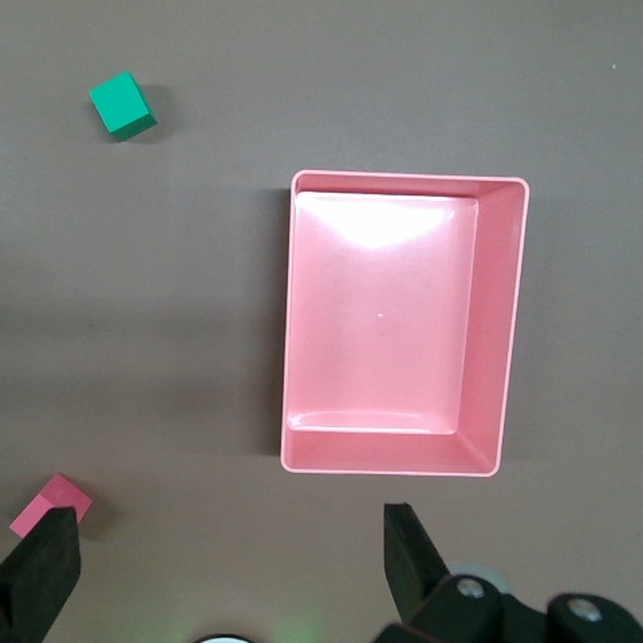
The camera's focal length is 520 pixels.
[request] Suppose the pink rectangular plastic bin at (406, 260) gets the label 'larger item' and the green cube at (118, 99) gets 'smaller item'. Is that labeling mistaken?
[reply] No.
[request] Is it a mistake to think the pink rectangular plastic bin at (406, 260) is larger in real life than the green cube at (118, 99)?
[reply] No.
